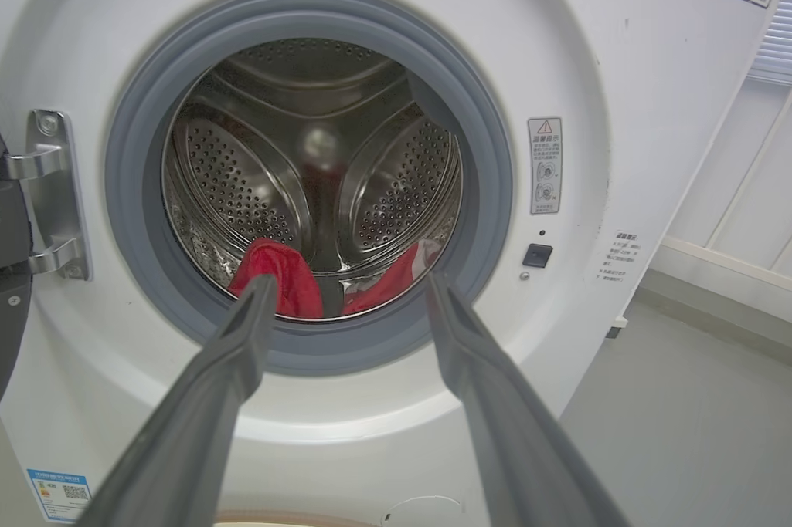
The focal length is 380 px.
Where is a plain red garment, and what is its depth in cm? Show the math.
Pixel: (273, 259)
Endpoints: (241, 262), (319, 295)
Span in pixels = √((319 - 241)² + (295 - 262)²) = 85 px
Real span ≈ 11.9 cm
Depth = focal length · real span / span in pixels = 380 · 11.9 / 85 = 53.2 cm
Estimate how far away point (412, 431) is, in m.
0.423
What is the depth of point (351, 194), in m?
0.729
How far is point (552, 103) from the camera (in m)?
0.291
